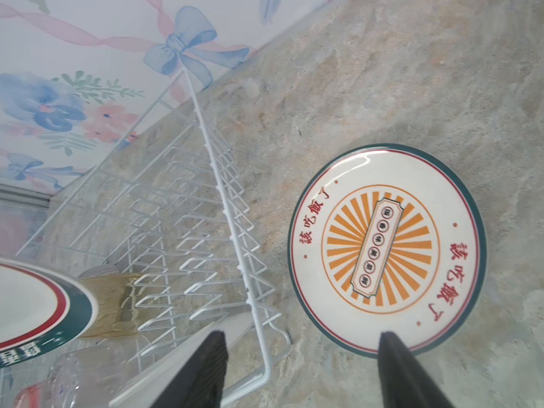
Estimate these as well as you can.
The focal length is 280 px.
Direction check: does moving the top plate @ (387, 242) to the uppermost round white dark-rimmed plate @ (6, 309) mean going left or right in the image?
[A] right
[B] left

B

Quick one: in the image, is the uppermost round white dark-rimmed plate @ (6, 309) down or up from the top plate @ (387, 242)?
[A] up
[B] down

B

